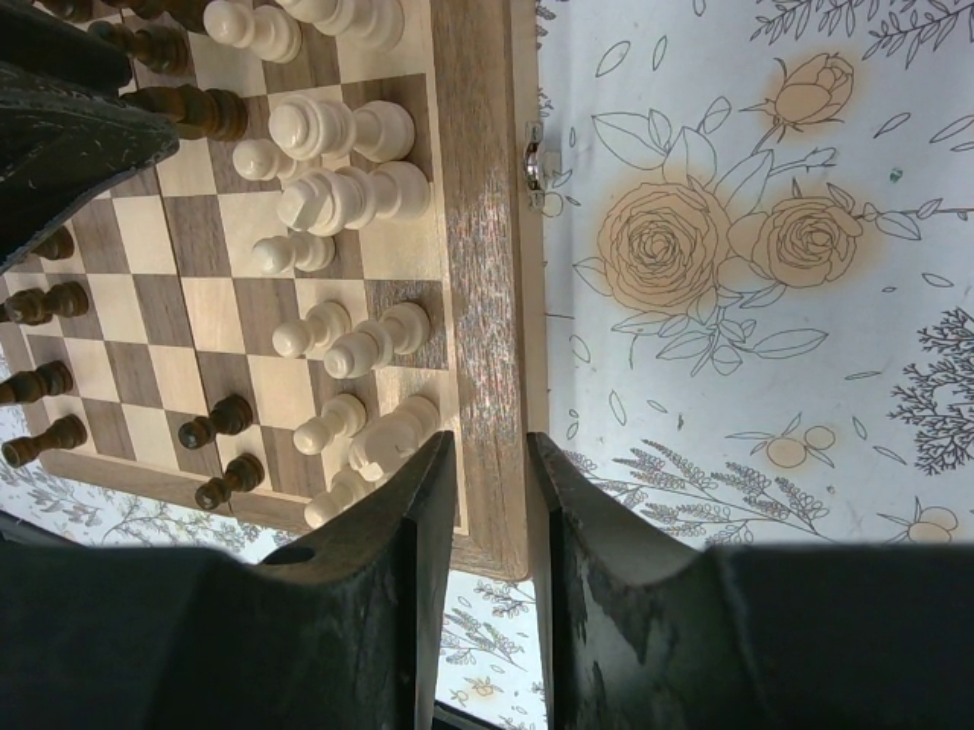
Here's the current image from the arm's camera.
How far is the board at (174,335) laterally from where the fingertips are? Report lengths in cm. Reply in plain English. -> Lining my fingers up with the board at (174,335) takes a sideways move of 13.2 cm left.
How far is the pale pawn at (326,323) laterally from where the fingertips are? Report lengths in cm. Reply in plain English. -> Lining my fingers up with the pale pawn at (326,323) takes a sideways move of 5.5 cm left.
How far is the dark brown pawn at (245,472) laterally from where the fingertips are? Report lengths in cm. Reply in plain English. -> Lining my fingers up with the dark brown pawn at (245,472) takes a sideways move of 10.2 cm left.
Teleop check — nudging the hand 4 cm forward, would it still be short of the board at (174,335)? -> yes
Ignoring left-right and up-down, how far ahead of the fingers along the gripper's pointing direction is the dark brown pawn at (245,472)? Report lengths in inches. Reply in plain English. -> The forward offset of the dark brown pawn at (245,472) from the gripper's fingertips along the approach axis is 1.9 in.
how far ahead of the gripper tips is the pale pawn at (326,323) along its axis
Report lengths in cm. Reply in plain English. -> Depth-wise, along the approach, the pale pawn at (326,323) lies in front of the fingers by 6.3 cm.
